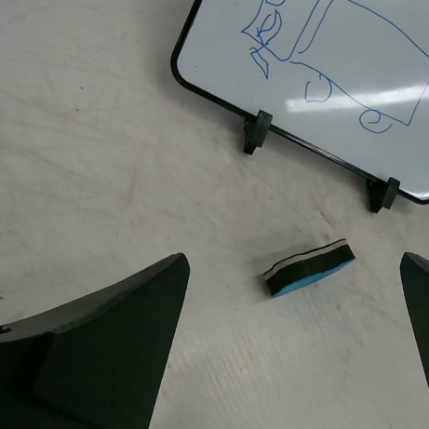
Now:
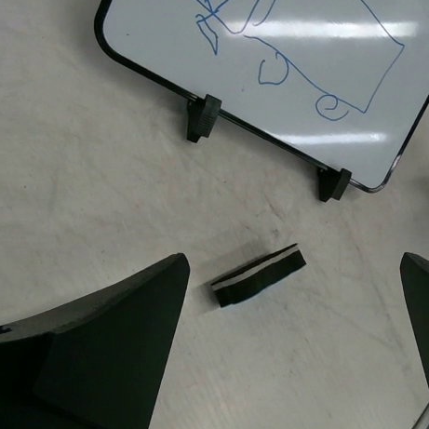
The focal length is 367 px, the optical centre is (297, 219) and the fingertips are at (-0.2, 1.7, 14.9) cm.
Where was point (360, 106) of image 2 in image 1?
[403, 119]
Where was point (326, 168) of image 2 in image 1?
[375, 180]
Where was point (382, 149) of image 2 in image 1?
out of view
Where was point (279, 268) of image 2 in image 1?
[327, 259]
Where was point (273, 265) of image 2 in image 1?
[321, 256]
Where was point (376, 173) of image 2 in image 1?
[427, 185]
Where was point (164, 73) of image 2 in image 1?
[223, 97]
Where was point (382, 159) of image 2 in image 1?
out of view
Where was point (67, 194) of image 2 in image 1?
[142, 190]
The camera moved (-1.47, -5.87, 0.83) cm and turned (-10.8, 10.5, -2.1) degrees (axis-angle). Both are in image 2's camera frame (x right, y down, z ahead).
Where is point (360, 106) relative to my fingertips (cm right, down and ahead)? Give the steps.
Same point in image 1: (403, 119)
Lens distortion: small
Corrected for the turn = (403, 119) rotated by (10.8, -10.5, 2.1) degrees = (343, 48)
Parallax in y = 48 - 106 = -58 px
Pixels from centre = 48 - 219 = -171 px
Depth = (focal length · move down - pixels from centre · move ahead) / parallax = (367 · (-5.87) - (-171) · 0.83) / (-58) = (-2154.29 - (-141.93)) / (-58) = -2012.36 / (-58) = 34.7 cm
Right of the camera = (x - centre x) · depth / focal length = (360 - 297) · 34.7 / 367 = 6.0 cm
Down from the camera = (y - centre y) · depth / focal length = (106 - 219) · 34.7 / 367 = -10.7 cm
From the fingertips = (right, down, depth) - fingertips = (6.0, -10.7, 34.7) - (-0.2, 1.7, 14.9) = (6.2, -12.4, 19.8) cm
If I closed now, would that point be between the fingertips? no
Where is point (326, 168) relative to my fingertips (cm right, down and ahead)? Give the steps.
Same point in image 1: (375, 180)
Lens distortion: small
Corrected for the turn = (375, 180) rotated by (10.8, -10.5, 2.1) degrees = (311, 111)
Parallax in y = 111 - 168 = -57 px
Pixels from centre = 111 - 219 = -108 px
Depth = (focal length · move down - pixels from centre · move ahead) / parallax = (367 · (-5.87) - (-108) · 0.83) / (-57) = (-2154.29 - (-89.64)) / (-57) = -2064.65 / (-57) = 36.2 cm
Right of the camera = (x - centre x) · depth / focal length = (326 - 297) · 36.2 / 367 = 2.9 cm
Down from the camera = (y - centre y) · depth / focal length = (168 - 219) · 36.2 / 367 = -5.0 cm
From the fingertips = (right, down, depth) - fingertips = (2.9, -5.0, 36.2) - (-0.2, 1.7, 14.9) = (3.1, -6.7, 21.3) cm
If I closed now, would that point be between the fingertips? no
